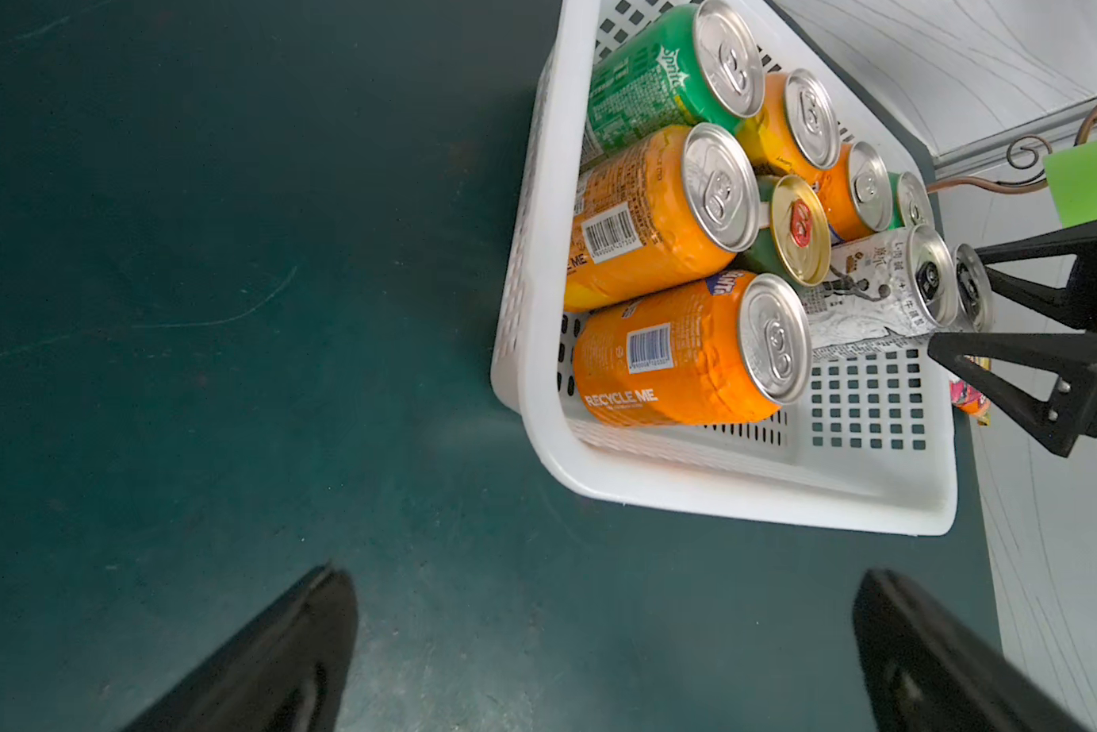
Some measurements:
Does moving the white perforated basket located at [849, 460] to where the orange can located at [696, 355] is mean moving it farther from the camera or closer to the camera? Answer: closer
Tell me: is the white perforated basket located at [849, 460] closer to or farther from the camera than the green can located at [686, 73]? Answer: farther
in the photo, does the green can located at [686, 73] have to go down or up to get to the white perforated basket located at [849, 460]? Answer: down
